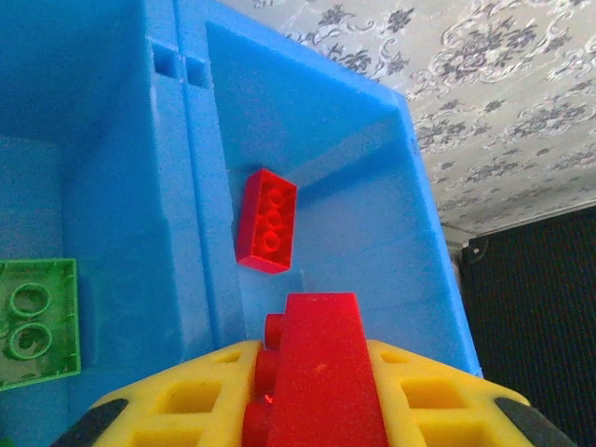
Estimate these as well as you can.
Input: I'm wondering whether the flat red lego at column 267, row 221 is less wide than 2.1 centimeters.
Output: No
